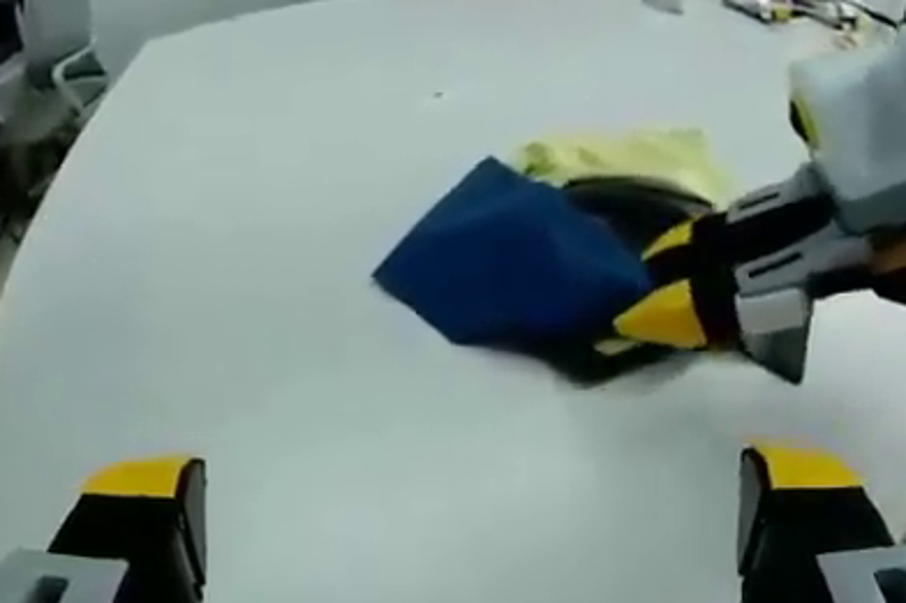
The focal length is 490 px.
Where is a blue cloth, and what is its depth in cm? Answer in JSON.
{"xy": [507, 264], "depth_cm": 28.8}
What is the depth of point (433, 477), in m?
0.224
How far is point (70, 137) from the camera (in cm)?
158.3
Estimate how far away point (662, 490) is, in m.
0.215
